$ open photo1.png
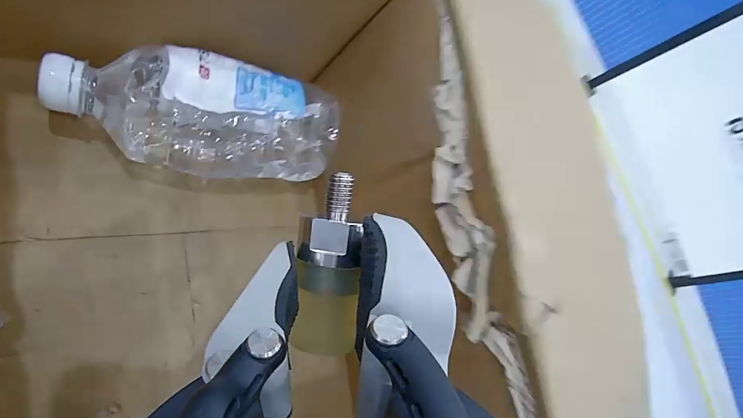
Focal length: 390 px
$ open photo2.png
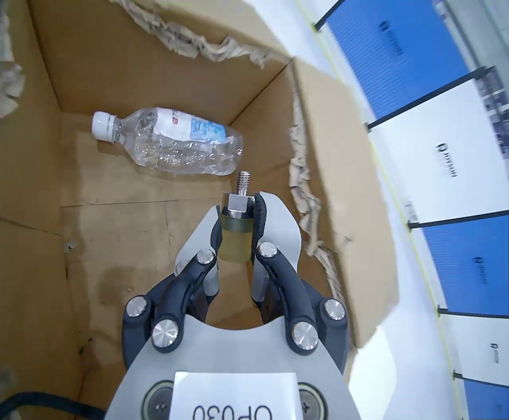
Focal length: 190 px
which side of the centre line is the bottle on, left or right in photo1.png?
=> left
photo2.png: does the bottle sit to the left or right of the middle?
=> left
